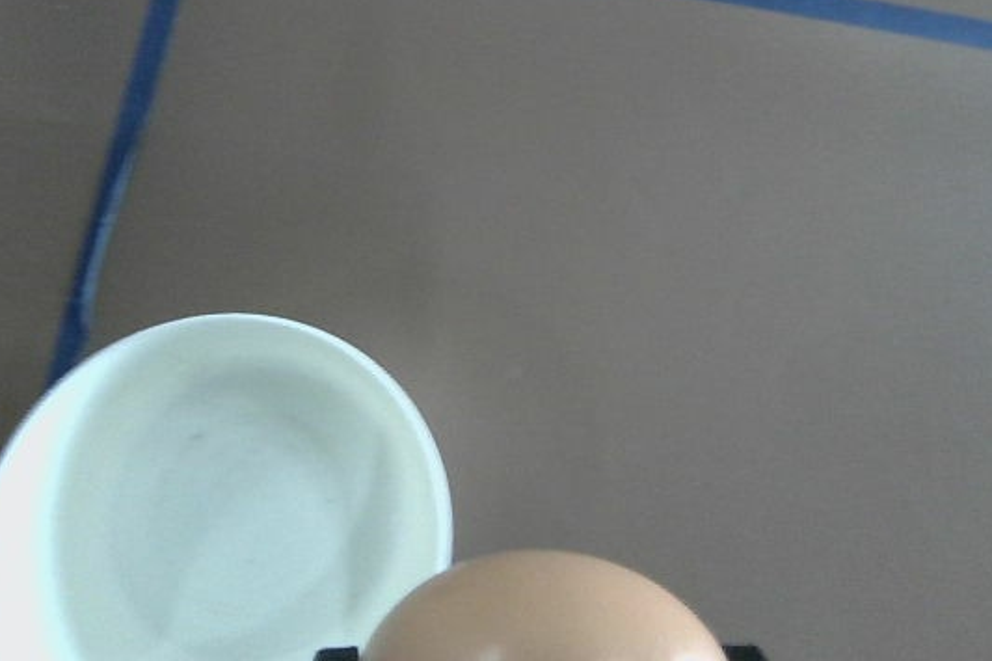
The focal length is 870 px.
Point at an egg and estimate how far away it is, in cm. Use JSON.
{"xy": [527, 604], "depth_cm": 14.6}
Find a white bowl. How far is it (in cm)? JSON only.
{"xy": [222, 492], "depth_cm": 26.1}
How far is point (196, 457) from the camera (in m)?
0.259
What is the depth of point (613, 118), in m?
0.288
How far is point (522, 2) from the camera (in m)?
0.292
